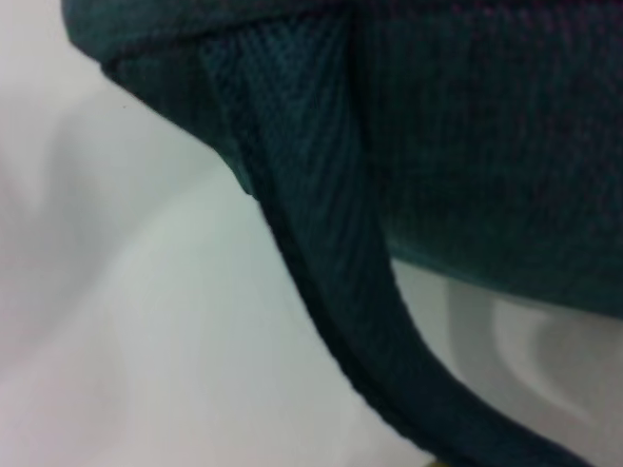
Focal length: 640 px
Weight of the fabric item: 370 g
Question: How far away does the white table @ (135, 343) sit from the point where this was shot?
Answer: 24.1 cm

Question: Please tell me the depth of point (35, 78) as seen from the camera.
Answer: 30.5 cm

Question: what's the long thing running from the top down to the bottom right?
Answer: It's a dark teal woven fabric strap.

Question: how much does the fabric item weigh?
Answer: The fabric item weighs 370 g.

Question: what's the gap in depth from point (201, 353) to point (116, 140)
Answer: 4.6 cm

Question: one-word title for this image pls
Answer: Strap

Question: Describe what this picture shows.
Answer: A close-up of a dark teal fabric item with a woven strap hanging off it, against a plain white surface with soft shadows.

